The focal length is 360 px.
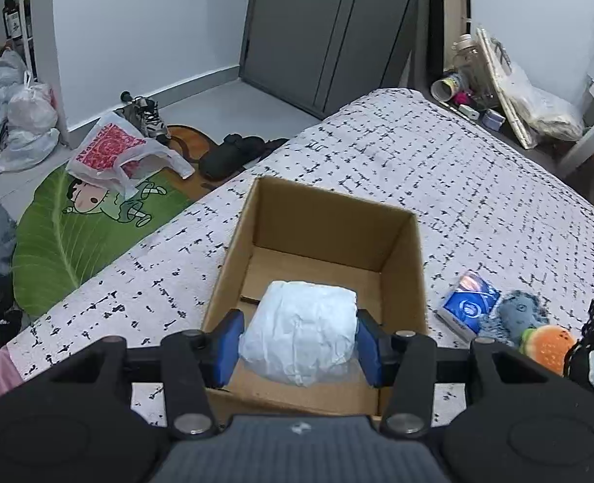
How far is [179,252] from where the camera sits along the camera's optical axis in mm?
355

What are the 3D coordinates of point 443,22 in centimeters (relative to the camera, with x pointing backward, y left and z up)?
(-73.3, -36.7, 54.4)

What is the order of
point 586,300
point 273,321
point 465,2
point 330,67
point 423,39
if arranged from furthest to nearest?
1. point 330,67
2. point 465,2
3. point 423,39
4. point 586,300
5. point 273,321

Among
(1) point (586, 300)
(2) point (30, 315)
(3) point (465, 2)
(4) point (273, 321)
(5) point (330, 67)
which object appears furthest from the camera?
(5) point (330, 67)

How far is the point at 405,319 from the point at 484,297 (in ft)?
0.467

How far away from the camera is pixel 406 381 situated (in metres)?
0.076

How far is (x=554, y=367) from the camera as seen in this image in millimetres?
234

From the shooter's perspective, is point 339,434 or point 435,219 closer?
point 339,434

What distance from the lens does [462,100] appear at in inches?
33.91

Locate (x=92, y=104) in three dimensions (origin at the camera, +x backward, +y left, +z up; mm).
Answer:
(-1083, 735, 485)

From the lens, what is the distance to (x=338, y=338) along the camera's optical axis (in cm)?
13.2

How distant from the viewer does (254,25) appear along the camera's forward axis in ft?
4.764

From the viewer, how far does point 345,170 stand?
0.503m

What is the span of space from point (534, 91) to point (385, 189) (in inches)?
28.21

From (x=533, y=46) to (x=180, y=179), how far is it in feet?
4.007

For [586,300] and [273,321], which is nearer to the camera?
[273,321]

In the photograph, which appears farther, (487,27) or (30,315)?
(487,27)

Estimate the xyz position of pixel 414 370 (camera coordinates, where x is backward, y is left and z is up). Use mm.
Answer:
(-82, -29, -32)

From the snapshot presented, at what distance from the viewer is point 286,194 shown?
1.091ft

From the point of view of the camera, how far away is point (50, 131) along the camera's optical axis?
995 millimetres

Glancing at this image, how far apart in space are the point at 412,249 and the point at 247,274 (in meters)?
0.160

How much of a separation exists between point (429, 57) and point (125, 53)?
3.323 ft

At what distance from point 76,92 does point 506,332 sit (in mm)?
1322
